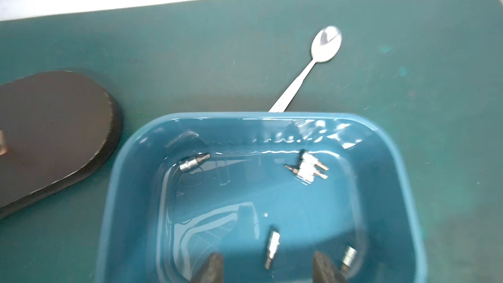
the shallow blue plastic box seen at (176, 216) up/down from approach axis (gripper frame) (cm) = 4.8 down
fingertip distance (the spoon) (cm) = 27.3
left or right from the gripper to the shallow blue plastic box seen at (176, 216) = left
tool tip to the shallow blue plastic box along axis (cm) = 8.5
